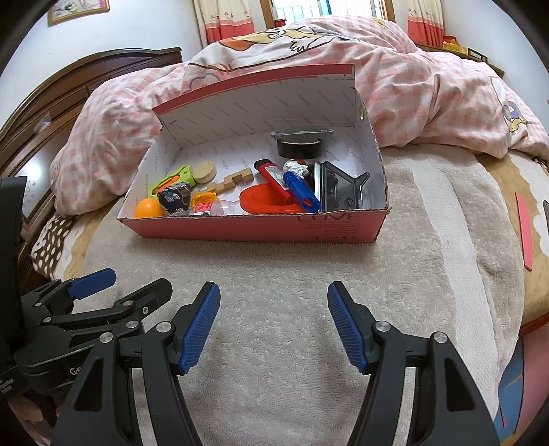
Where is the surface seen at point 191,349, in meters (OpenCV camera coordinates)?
(-0.033, 0.047, 0.070)

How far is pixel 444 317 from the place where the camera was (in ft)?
0.354

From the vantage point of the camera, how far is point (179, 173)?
0.805ft

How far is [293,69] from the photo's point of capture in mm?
179

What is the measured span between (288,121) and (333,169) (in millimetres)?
121

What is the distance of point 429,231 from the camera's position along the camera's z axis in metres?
0.158

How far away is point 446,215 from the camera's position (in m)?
0.162

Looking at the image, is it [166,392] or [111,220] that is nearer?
[166,392]

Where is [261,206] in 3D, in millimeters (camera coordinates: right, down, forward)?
(-11, -20, 171)

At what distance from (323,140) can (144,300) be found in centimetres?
21.9

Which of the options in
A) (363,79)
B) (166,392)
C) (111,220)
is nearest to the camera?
(166,392)

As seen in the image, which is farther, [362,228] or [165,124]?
[165,124]

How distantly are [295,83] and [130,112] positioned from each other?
0.278 meters

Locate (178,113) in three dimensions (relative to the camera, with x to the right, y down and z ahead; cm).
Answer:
(-13.6, -16.6, 24.1)

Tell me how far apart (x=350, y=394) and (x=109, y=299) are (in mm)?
254

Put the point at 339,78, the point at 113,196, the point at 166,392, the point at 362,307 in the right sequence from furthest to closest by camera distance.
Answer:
the point at 113,196 > the point at 339,78 > the point at 362,307 > the point at 166,392

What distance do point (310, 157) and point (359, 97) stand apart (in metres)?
0.092

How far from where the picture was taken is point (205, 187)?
0.796 ft

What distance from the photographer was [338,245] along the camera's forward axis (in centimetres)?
17.2

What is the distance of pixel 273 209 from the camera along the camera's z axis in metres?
0.163

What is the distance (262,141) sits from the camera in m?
0.257

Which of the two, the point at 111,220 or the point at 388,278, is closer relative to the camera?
the point at 388,278

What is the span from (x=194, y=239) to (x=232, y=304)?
9.0 centimetres
